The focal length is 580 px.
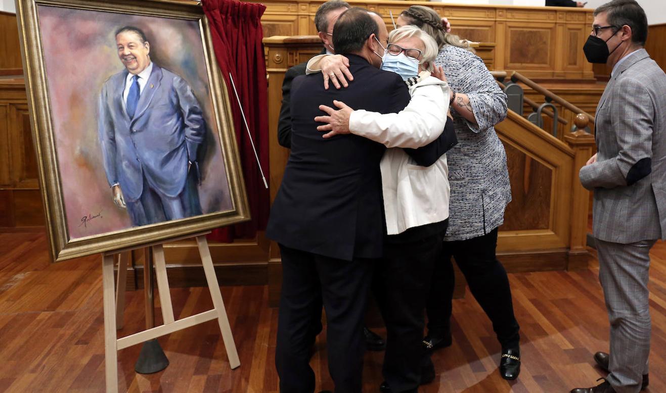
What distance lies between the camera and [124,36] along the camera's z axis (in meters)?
2.14

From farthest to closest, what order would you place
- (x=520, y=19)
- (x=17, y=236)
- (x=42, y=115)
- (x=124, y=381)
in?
(x=520, y=19) > (x=17, y=236) > (x=124, y=381) > (x=42, y=115)

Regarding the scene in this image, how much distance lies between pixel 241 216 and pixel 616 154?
1415 mm

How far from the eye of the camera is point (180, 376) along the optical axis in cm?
238

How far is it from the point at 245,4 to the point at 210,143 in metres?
0.89

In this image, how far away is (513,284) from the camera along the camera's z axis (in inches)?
135

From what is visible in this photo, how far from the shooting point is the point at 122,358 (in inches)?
99.8

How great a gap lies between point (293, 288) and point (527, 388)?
3.45ft

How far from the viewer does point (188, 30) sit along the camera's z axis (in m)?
2.34

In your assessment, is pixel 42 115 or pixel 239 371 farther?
pixel 239 371

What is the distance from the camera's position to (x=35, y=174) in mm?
4586

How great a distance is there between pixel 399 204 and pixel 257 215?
155cm

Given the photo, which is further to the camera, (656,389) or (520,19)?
(520,19)

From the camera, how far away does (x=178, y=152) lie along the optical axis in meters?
2.26

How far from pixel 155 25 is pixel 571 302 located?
2.48 meters

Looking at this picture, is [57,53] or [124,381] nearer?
[57,53]

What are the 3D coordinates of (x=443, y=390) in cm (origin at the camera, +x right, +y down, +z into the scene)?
(43, 75, 227)

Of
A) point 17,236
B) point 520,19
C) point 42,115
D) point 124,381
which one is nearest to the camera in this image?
point 42,115

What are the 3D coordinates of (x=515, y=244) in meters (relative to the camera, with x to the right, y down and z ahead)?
(1.12, 0.29, 3.58)

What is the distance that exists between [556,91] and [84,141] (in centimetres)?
551

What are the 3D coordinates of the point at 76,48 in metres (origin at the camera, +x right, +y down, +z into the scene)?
(-0.89, -0.52, 2.03)

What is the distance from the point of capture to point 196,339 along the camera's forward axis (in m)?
2.72

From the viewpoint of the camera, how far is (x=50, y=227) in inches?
75.8
